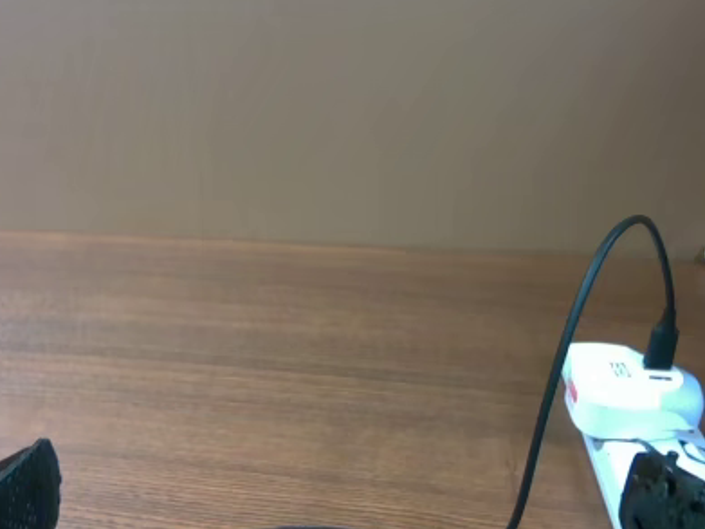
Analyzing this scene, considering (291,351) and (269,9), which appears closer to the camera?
(291,351)

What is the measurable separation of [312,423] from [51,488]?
11.81 inches

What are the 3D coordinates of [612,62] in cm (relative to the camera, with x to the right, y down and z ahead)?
(24.1, -18.8, 54.4)

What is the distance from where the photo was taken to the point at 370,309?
518mm

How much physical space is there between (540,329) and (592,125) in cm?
21.9

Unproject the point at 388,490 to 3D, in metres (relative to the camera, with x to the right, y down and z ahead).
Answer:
(0.021, 0.128, 0.333)

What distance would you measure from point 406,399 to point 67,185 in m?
0.464

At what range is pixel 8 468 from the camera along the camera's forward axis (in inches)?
3.18

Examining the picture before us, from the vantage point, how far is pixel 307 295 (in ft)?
1.775

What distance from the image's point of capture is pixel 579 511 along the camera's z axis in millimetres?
321

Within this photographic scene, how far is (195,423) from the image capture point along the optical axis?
38.0 cm

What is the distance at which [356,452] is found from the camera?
0.361 meters

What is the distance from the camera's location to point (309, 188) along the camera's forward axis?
0.623 metres

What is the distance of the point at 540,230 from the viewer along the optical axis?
62.2 centimetres

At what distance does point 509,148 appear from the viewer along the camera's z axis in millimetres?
586

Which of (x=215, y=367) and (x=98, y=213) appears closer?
(x=215, y=367)

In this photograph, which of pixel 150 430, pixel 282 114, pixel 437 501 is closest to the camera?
pixel 437 501

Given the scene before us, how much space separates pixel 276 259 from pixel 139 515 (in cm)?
33.0

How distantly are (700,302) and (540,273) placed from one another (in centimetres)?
14.3

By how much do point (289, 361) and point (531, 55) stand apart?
35.9 cm

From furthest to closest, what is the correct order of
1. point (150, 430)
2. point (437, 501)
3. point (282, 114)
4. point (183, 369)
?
point (282, 114)
point (183, 369)
point (150, 430)
point (437, 501)

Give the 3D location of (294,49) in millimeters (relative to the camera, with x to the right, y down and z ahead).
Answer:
(-55, -206, 561)
